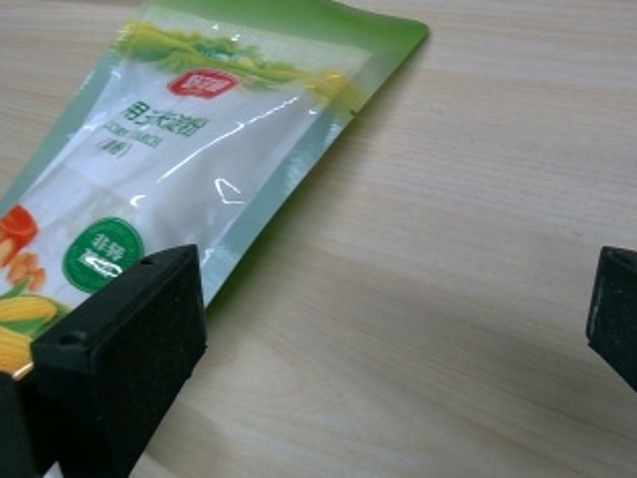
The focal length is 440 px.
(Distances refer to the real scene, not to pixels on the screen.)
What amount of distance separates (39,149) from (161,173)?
0.383 ft

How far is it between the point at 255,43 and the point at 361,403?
0.16 metres

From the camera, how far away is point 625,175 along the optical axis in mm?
132

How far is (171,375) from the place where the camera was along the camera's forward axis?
0.267 ft

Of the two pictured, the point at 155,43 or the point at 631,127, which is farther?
the point at 155,43

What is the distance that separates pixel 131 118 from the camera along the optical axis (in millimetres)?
201

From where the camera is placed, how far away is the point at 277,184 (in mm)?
162

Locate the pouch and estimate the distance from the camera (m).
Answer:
[159,165], 0.166 m

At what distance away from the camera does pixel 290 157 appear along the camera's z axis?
0.535ft

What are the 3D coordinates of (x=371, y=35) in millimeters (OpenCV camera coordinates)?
(22, -84, 181)

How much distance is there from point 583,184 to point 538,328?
0.162 ft

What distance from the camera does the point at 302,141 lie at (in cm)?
16.4

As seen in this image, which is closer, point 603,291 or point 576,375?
point 603,291

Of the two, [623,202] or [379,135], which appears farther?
[379,135]

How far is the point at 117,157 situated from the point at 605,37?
0.612 feet

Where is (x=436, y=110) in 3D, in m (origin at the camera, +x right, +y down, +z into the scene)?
(0.046, -0.049, 0.166)

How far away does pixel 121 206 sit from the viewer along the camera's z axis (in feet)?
0.53

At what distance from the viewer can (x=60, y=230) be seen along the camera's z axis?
0.544 feet
